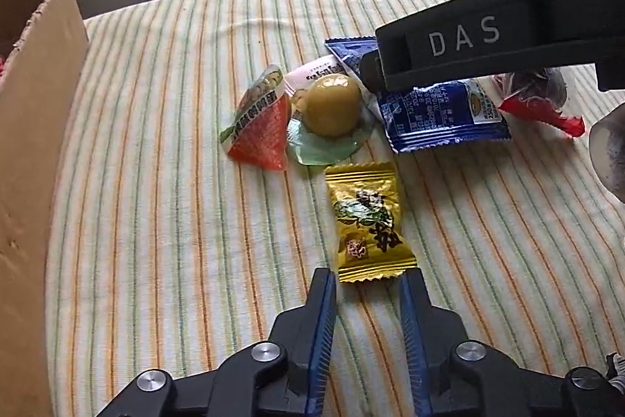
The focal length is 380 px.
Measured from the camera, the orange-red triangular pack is 14.3cm away.
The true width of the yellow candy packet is 2.4cm.
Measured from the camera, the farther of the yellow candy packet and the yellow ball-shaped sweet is the yellow ball-shaped sweet.
